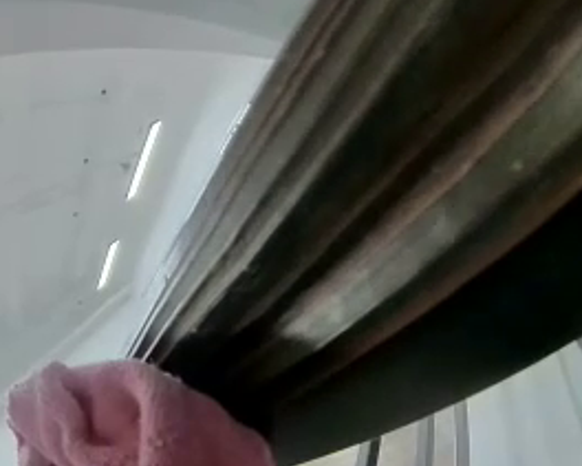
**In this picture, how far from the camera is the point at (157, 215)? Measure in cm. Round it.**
567 cm.

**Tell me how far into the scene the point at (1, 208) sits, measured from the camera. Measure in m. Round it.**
2.89 m.

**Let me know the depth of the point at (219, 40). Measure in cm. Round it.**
223 cm.

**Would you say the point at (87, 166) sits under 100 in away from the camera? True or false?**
False.

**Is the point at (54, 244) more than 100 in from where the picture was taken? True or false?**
True.

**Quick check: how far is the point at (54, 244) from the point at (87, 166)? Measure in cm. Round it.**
138 cm.

